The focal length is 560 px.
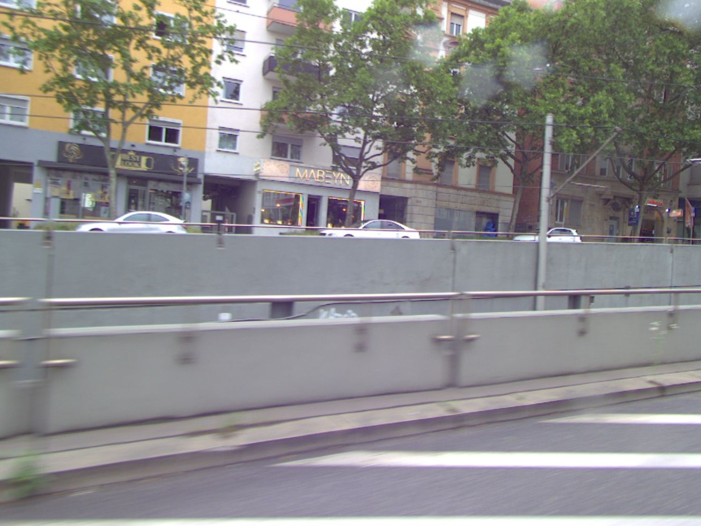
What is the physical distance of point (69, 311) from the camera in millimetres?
11128

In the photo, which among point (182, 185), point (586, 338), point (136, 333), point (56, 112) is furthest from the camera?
point (56, 112)

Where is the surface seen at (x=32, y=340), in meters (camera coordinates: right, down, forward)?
(-6.23, 1.45, 10.91)

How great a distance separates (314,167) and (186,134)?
305 inches

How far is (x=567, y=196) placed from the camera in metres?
43.0

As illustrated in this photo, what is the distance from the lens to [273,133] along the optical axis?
32842 mm

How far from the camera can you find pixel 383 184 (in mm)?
36241

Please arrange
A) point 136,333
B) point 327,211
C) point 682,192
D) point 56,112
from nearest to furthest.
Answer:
1. point 136,333
2. point 56,112
3. point 327,211
4. point 682,192

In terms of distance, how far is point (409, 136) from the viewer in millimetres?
32478

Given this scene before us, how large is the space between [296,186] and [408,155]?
23.9ft

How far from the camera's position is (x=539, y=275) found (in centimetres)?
1701

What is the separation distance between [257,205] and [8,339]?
73.3 ft

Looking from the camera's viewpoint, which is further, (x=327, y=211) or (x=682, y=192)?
(x=682, y=192)

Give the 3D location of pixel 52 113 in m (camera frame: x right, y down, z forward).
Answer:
(-15.09, -7.29, 27.80)

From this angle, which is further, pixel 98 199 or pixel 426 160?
pixel 426 160

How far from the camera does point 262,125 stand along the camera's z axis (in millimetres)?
26798

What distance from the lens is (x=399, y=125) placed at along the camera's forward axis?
31.0 meters

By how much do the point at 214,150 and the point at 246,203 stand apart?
13.1 feet

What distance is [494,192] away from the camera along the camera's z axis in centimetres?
3987

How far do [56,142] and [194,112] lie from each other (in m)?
7.13

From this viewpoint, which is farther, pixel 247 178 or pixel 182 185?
pixel 247 178

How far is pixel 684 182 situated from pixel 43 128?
51.7m

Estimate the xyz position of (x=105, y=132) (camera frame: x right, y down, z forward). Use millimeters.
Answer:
(-11060, -5673, 24832)
